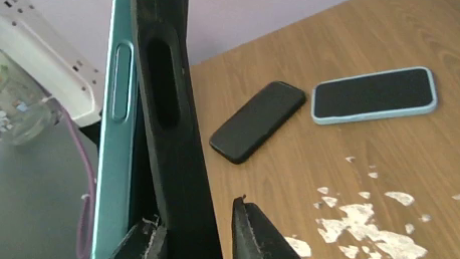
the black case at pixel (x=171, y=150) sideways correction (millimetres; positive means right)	-7
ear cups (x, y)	Ear cups not visible
